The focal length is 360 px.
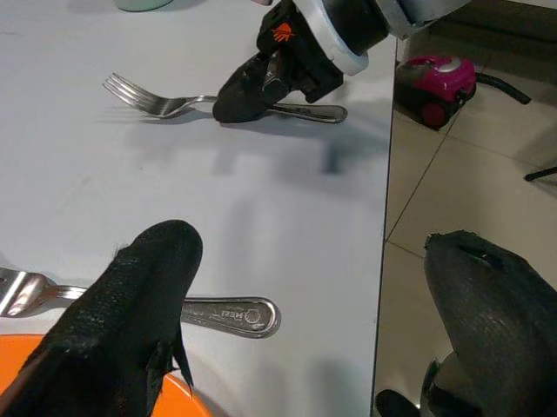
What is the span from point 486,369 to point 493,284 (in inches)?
0.67

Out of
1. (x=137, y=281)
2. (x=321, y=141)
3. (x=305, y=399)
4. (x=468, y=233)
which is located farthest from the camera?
(x=321, y=141)

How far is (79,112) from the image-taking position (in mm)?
299

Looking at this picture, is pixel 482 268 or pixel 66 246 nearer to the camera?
pixel 482 268

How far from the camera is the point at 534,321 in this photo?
66mm

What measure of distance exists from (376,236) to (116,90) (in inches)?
9.84

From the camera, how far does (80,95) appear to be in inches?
12.31

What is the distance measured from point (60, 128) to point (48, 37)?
170mm

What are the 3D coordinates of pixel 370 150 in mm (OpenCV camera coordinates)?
(65, -43, 256)

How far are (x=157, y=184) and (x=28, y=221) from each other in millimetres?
86

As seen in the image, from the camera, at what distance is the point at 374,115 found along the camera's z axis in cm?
27.8

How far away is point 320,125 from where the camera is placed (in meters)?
0.275

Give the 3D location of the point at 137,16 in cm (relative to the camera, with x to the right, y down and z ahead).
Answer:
(-16.3, -22.1, 40.2)

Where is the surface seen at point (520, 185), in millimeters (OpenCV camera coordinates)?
(762, -81, 1124)

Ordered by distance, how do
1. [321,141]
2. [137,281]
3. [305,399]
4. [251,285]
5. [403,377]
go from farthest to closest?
1. [403,377]
2. [321,141]
3. [251,285]
4. [305,399]
5. [137,281]

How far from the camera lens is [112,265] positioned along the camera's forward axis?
0.241 feet

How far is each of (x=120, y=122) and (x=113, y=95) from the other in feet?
0.131

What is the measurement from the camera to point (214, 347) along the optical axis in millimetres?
181

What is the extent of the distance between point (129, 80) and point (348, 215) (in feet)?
0.780

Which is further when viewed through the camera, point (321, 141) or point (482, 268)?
point (321, 141)

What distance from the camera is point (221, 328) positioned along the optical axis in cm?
18.6

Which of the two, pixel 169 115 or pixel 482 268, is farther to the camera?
pixel 169 115

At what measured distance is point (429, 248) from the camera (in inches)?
3.83
